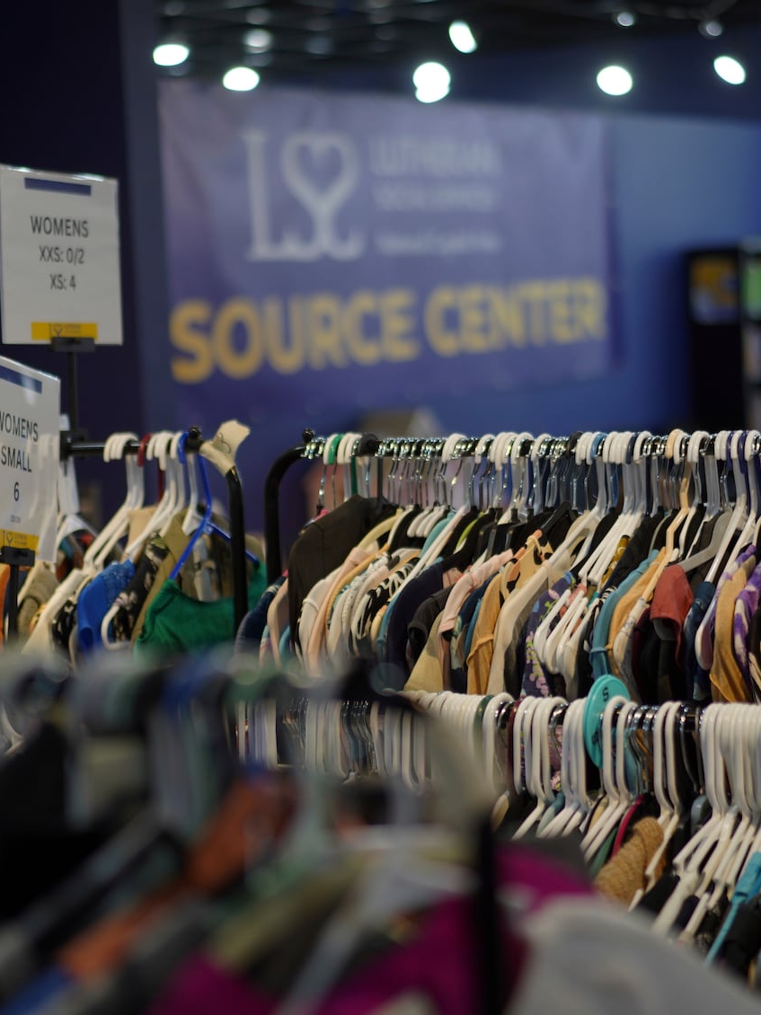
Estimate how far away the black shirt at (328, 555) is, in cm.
254.7
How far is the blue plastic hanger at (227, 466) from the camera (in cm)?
265.2
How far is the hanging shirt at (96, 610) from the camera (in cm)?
248.8
